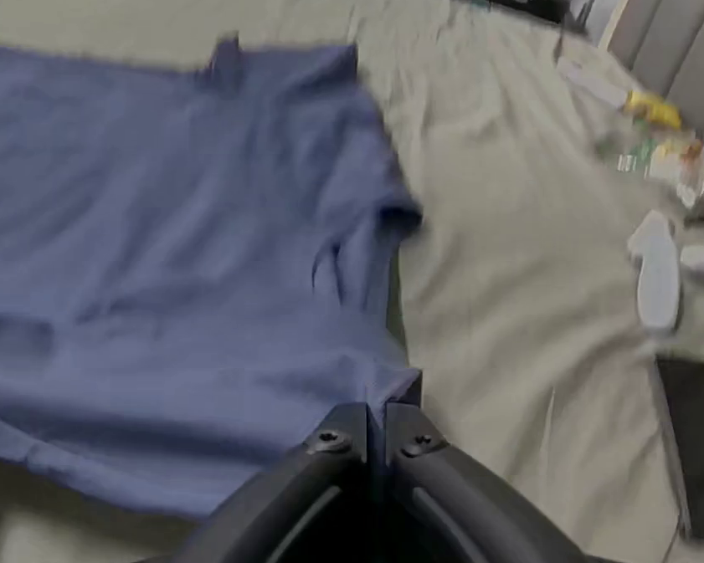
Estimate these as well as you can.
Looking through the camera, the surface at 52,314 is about 259 millimeters away.
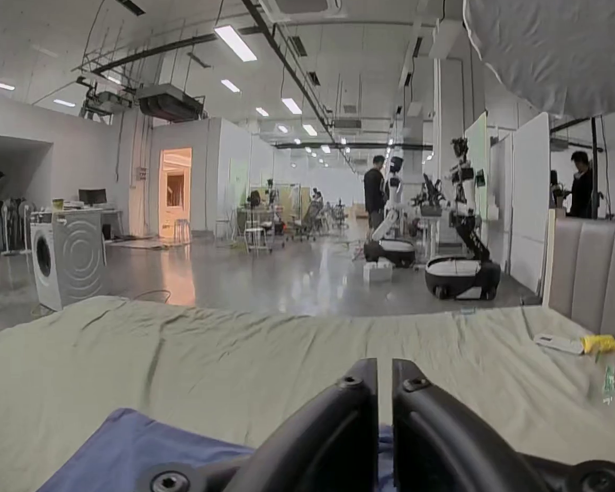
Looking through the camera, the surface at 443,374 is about 607 millimeters away.
